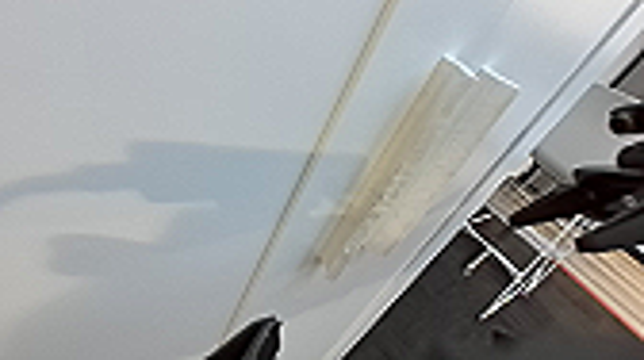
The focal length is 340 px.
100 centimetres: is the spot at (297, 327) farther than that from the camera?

no

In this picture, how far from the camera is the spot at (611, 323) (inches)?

86.6 inches

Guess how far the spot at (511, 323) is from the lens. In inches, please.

71.4 inches

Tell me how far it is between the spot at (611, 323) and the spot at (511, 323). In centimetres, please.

95.8 centimetres

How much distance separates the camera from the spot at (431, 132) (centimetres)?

23.6 centimetres

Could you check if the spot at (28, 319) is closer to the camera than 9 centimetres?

no

